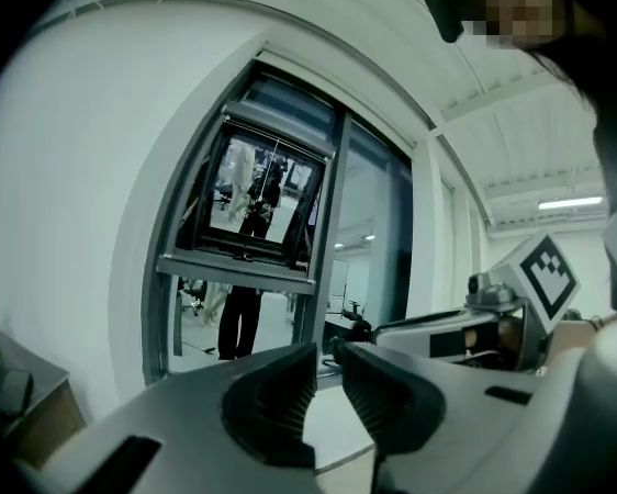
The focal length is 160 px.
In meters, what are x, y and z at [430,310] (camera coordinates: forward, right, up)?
(0.961, 0.883, -0.454)

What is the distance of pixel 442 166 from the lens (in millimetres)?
1528

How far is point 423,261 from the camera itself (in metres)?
1.112

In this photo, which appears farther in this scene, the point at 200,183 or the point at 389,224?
the point at 389,224

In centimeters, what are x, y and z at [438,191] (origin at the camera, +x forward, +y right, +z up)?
(117.9, 113.0, 51.5)

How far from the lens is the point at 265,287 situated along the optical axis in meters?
0.760

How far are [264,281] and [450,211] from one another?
2340mm

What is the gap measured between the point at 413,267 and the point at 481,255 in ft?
6.334

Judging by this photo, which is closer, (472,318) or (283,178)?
(472,318)

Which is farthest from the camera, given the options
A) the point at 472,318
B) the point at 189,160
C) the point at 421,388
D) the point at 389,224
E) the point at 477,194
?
the point at 477,194

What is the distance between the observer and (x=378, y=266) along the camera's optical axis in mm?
1380

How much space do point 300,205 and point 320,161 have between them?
0.318 m

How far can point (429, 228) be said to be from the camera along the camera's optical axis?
44.07 inches

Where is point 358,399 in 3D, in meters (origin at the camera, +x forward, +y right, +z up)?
(0.073, 0.028, -0.091)

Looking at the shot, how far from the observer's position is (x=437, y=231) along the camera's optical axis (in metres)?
1.085

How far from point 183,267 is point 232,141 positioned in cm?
71.7

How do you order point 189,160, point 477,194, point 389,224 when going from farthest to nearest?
1. point 477,194
2. point 389,224
3. point 189,160

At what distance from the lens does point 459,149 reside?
1.316 meters

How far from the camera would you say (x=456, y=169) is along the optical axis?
151.9 centimetres

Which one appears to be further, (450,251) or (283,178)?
(450,251)

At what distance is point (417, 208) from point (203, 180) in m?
1.580

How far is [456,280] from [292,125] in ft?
7.385

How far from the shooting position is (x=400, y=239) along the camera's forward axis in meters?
1.522
